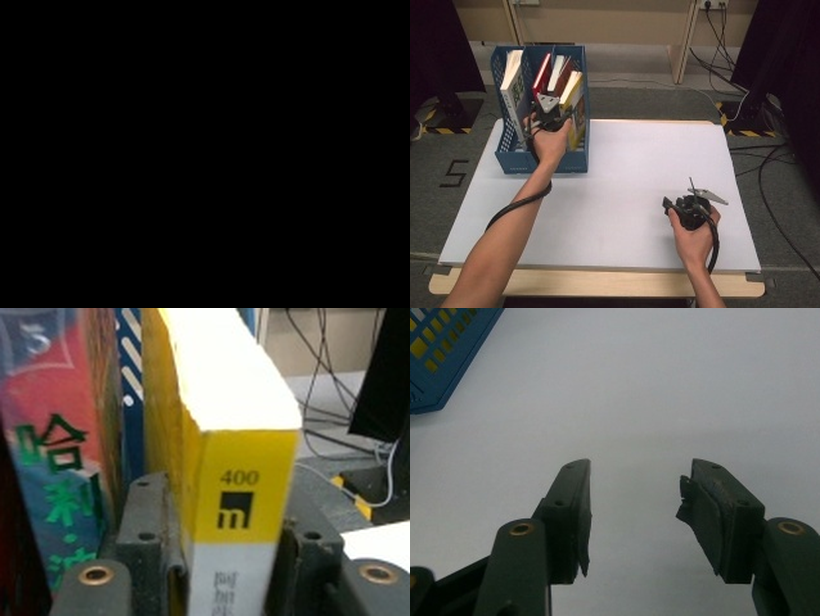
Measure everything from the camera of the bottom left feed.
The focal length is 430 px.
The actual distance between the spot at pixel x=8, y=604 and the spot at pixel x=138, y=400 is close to 15 centimetres.
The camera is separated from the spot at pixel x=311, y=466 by 169 centimetres.
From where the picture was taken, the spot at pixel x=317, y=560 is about 8 centimetres away.
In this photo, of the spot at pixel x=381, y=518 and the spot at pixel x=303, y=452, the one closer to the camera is the spot at pixel x=381, y=518.
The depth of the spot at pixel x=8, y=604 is 16 centimetres.
